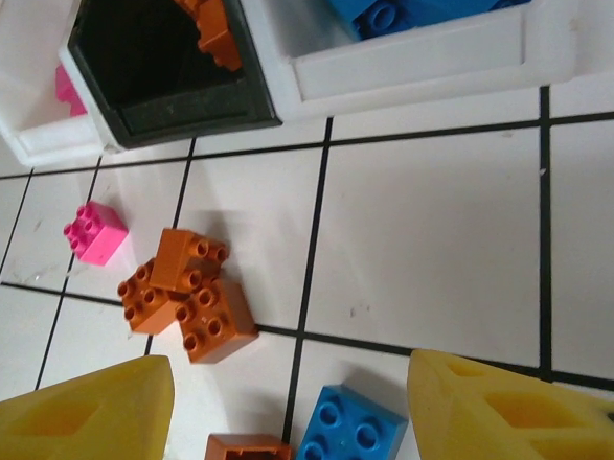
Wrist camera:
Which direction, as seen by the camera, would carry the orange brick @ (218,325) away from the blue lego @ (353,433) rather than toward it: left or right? Left.
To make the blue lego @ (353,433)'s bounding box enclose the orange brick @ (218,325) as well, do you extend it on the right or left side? Left.
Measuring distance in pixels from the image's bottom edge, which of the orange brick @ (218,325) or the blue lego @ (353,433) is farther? The orange brick.
